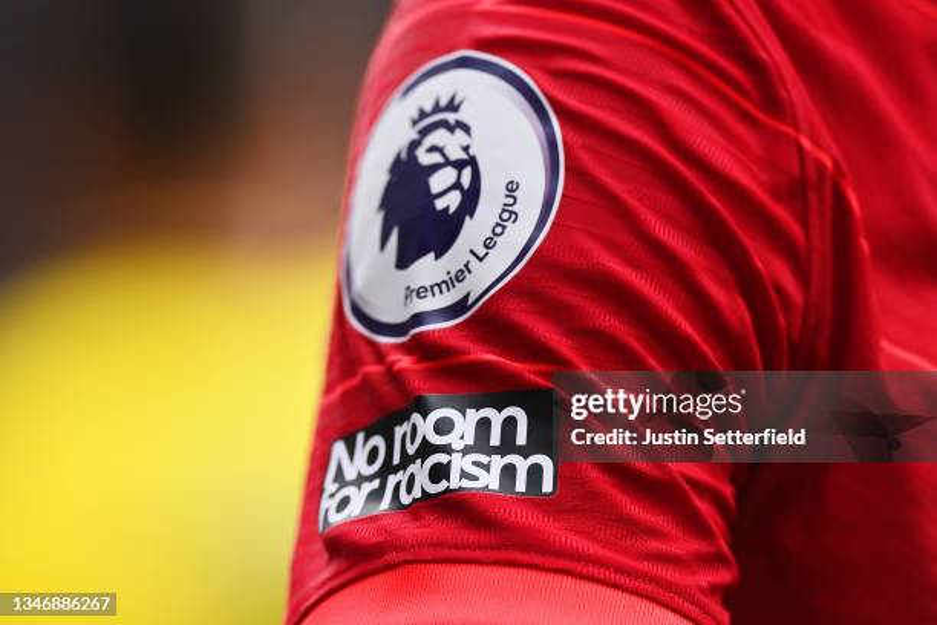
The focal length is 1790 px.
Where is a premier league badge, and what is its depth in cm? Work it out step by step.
Position in the image: (449, 196)
Edge pixels: (378, 337), (510, 65)
Size in the image = sqrt((510 - 378)^2 + (337 - 65)^2) = 302 px
Actual size ≈ 7.9 cm
Distance = focal length * actual size / size in the image = 1790 * 7.9 / 302 = 46.8 cm
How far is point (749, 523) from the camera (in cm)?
50.0
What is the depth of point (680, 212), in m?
0.46
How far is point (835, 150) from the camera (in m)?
0.48
